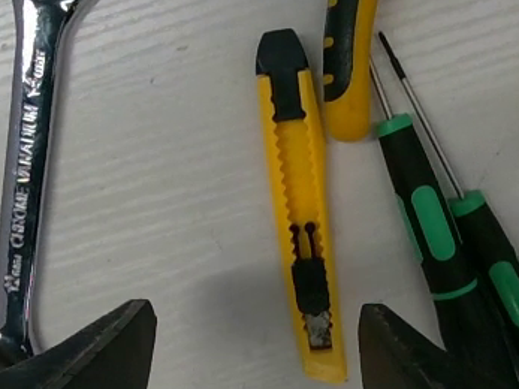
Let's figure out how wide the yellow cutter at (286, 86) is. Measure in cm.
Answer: 1.4 cm
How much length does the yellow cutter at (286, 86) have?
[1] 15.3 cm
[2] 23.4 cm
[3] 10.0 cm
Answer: [3] 10.0 cm
